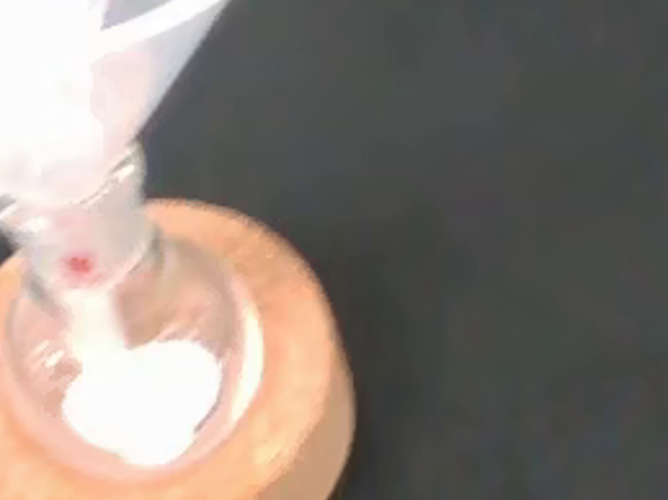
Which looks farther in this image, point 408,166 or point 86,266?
point 408,166

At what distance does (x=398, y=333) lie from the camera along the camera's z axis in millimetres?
350

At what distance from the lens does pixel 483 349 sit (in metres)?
0.34

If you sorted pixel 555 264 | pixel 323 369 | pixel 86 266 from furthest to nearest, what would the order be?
1. pixel 555 264
2. pixel 323 369
3. pixel 86 266

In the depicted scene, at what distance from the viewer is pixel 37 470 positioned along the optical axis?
0.30m

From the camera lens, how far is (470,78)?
0.38m

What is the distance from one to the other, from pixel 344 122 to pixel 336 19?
0.103ft

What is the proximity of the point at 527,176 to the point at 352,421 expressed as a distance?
77mm

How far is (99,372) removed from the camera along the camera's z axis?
11.54 inches

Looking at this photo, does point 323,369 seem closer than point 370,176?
Yes

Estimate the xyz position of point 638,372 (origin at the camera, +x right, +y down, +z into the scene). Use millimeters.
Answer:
(66, 27, 337)

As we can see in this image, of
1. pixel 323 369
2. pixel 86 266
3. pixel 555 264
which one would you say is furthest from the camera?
pixel 555 264

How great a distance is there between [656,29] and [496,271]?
0.256ft

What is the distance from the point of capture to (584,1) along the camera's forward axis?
39.1 cm

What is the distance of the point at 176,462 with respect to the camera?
29.7cm

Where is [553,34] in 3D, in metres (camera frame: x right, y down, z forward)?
(0.054, -0.053, 0.387)

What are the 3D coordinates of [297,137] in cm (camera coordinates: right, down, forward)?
(-0.9, -2.7, 38.0)

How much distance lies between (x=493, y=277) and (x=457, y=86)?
54 mm

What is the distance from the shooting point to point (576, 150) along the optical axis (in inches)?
14.52

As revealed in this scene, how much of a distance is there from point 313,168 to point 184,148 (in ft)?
0.10

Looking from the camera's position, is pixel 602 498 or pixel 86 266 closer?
pixel 86 266

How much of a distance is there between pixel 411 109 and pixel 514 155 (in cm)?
2.8

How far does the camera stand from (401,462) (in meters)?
0.33
